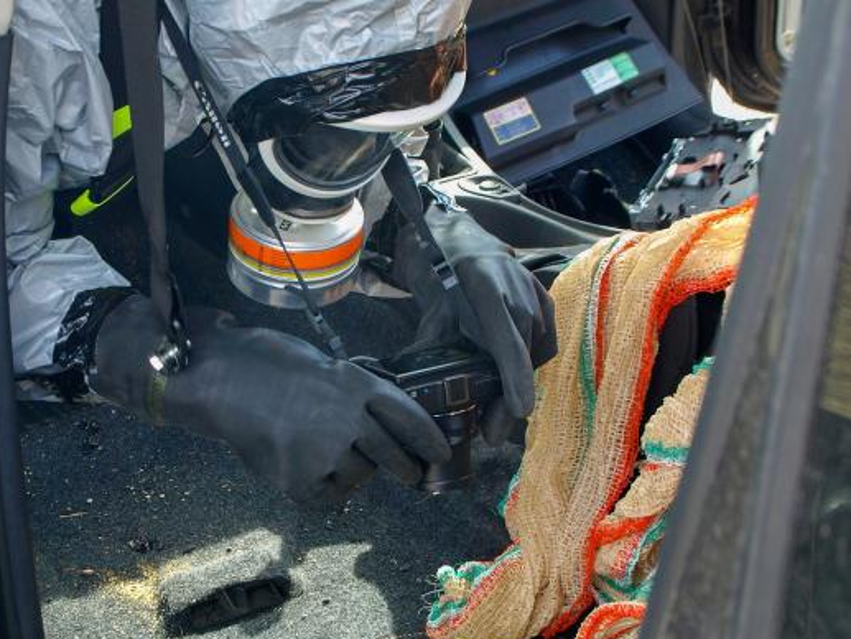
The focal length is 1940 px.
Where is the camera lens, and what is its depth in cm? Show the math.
Location: (460, 453)
Edge pixels: (441, 493), (468, 407)
Span in the image = √((468 − 441)² + (493 − 407)²) = 90 px
Actual span ≈ 7.1 cm
Depth = focal length × actual span ÷ span in the image = 1940 × 7.1 ÷ 90 = 153.0 cm
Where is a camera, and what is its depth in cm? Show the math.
Location: (445, 401)
Edge pixels: (428, 348), (468, 485)
Span in the image = √((468 − 428)² + (485 − 348)²) = 143 px
Actual span ≈ 11.3 cm
Depth = focal length × actual span ÷ span in the image = 1940 × 11.3 ÷ 143 = 153.3 cm
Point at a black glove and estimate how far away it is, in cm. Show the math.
Location: (269, 402)
Edge pixels: (97, 340), (440, 461)
Span in the image = √((440 − 97)² + (461 − 340)²) = 364 px
Actual span ≈ 27.9 cm
Depth = focal length × actual span ÷ span in the image = 1940 × 27.9 ÷ 364 = 148.7 cm
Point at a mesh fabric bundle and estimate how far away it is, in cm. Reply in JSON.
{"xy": [591, 443], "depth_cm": 161.0}
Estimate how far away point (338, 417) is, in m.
1.464
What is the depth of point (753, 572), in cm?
93.4
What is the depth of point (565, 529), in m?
1.603
